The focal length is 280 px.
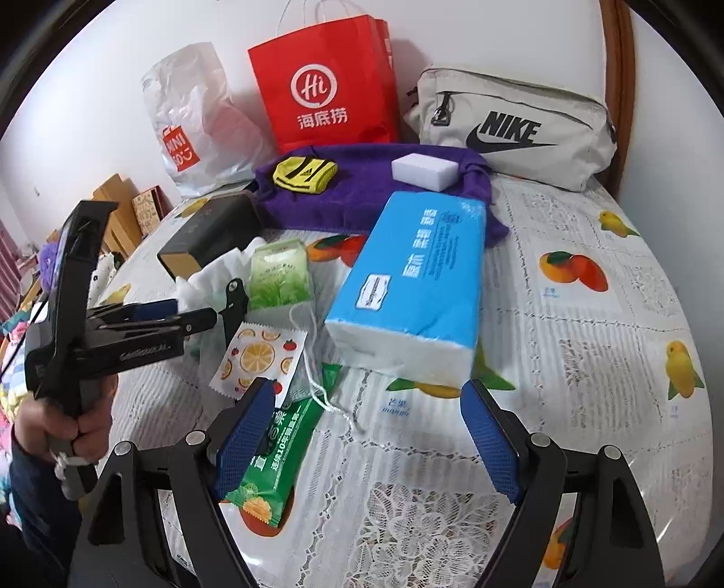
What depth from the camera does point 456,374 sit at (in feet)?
0.524

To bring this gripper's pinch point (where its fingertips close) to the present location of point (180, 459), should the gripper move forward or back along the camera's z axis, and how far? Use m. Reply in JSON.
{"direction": "back", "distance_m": 0.073}

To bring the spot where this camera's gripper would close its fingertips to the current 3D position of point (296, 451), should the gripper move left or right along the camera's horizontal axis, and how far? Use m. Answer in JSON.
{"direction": "left", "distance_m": 0.047}

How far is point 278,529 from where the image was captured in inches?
4.97

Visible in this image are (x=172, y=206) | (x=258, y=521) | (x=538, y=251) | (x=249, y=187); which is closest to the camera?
(x=258, y=521)

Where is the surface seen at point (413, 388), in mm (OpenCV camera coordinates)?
(30, 54, 180)

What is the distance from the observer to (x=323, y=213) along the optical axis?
29.7 centimetres

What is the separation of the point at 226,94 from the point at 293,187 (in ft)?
0.962

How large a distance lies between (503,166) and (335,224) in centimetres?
28.2

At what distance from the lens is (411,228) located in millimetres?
199

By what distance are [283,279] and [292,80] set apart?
1.274 feet

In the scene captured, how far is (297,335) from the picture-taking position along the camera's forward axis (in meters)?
0.200

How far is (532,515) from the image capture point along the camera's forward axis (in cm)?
4.2

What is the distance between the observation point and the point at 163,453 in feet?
0.200

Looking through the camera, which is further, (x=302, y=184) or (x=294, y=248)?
(x=302, y=184)

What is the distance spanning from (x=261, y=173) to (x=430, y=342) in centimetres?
40.4

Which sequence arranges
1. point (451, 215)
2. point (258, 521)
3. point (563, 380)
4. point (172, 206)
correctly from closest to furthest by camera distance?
point (258, 521)
point (563, 380)
point (451, 215)
point (172, 206)

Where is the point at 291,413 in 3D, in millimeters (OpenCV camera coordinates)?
(-51, 71, 173)

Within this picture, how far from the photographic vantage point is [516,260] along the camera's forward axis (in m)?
0.242

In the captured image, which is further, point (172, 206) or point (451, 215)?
point (172, 206)

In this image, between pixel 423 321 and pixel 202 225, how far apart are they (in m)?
0.262

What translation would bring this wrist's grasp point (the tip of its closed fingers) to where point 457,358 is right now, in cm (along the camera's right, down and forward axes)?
(4.8, -0.8, 1.7)

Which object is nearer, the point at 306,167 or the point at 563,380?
the point at 563,380

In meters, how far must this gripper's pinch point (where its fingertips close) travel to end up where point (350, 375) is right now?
0.067

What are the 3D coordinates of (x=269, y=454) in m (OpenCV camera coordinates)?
(-0.064, 0.096, 0.156)

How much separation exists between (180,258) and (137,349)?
0.154 m

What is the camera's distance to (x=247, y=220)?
0.991ft
